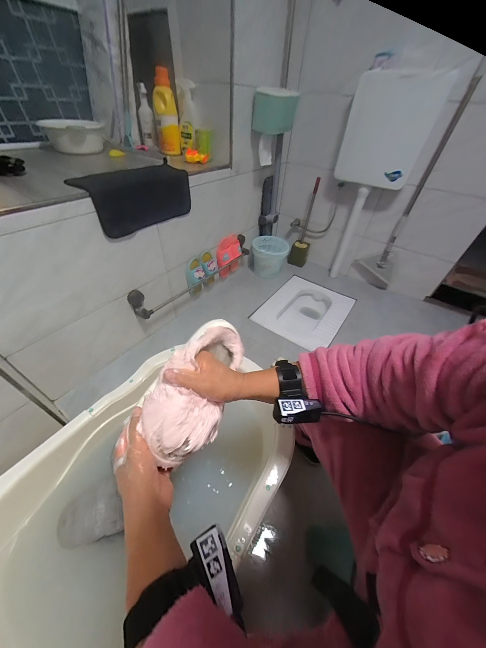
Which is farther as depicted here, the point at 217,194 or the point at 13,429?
the point at 217,194

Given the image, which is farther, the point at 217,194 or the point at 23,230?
the point at 217,194

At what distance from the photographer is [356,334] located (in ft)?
4.14

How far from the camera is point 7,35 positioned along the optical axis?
88.2 cm

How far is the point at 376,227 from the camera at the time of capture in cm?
136.3

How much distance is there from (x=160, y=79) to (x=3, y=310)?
43.32 inches

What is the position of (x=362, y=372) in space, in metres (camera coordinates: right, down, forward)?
(0.173, 0.071, 0.328)

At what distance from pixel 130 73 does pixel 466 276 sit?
2.14 metres

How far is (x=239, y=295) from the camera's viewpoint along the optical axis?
1460 millimetres

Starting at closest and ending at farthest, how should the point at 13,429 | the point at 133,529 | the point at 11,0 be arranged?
the point at 133,529
the point at 13,429
the point at 11,0

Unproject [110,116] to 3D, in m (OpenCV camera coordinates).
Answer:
(-0.615, -0.965, 1.054)

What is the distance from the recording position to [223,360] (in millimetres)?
433

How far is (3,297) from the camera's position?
23.24 inches

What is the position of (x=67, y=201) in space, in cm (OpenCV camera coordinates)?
(-47.2, -32.9, 60.9)

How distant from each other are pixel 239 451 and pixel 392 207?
142.5cm

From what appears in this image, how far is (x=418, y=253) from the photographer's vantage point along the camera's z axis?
130.1 centimetres

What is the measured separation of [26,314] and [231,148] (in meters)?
1.06

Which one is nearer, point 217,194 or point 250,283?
point 217,194

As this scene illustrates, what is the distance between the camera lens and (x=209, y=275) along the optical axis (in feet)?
3.80

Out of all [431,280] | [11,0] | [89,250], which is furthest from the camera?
[431,280]

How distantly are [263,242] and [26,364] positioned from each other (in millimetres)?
1289

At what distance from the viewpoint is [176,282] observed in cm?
103.2

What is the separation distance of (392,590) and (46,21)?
190.2cm
